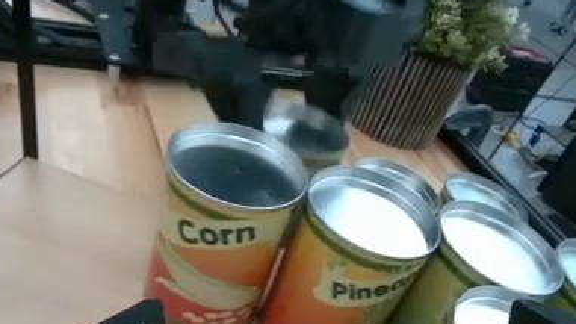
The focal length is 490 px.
**How far must the fingertips go to be at the Corn can?**
11.9 cm

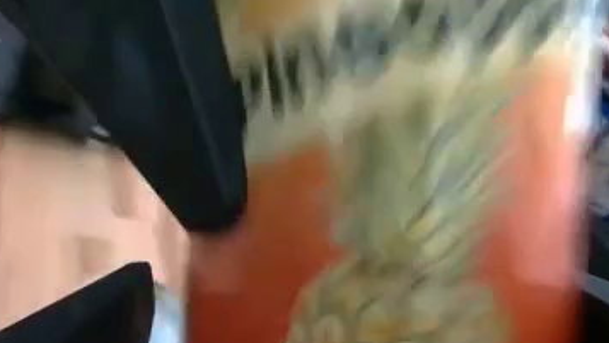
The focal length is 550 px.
**How far must the fingertips go to be at the red-orange pineapple can at (388, 219)?**
3.0 cm

